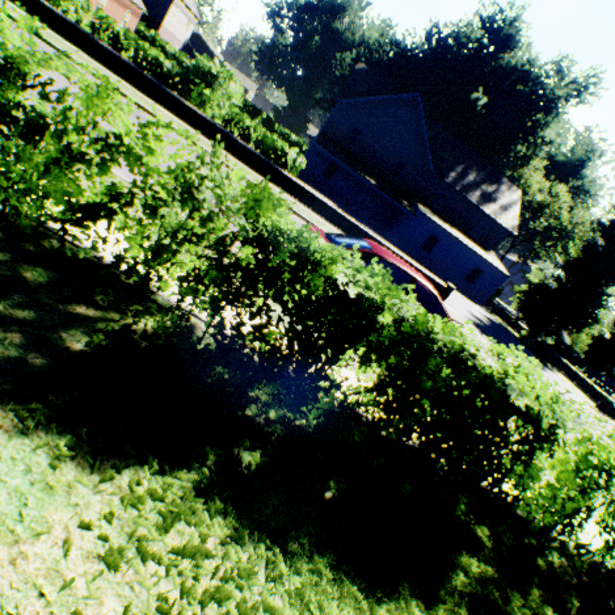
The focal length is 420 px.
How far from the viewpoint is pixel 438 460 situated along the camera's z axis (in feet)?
15.3

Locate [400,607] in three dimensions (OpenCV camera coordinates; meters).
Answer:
(0.72, 2.32, 3.31)

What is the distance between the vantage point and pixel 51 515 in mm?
2342

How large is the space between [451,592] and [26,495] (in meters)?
3.52

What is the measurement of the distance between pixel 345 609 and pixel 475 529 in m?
2.64

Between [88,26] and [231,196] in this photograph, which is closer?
[231,196]

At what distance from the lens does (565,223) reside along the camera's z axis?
46704 mm

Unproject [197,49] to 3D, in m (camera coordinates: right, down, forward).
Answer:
(-16.34, -38.51, 61.37)

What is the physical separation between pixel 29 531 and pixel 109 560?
44 cm

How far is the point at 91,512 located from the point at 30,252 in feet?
9.30

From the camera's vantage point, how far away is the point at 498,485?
479 cm

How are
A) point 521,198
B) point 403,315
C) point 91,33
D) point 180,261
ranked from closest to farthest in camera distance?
point 403,315 → point 180,261 → point 91,33 → point 521,198

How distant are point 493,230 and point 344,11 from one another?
51.4 metres

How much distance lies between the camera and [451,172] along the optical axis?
1548 inches

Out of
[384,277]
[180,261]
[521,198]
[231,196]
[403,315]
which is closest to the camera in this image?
[231,196]

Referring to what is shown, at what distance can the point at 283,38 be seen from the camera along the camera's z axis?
256ft

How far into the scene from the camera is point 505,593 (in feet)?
13.9

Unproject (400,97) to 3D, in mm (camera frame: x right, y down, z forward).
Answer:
(8062, -18218, 35941)

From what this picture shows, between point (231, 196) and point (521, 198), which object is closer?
point (231, 196)

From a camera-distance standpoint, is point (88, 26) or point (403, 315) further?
point (88, 26)

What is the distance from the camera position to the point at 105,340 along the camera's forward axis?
3760 millimetres

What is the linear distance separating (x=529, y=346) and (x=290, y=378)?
1322 inches

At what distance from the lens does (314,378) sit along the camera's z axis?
4036mm
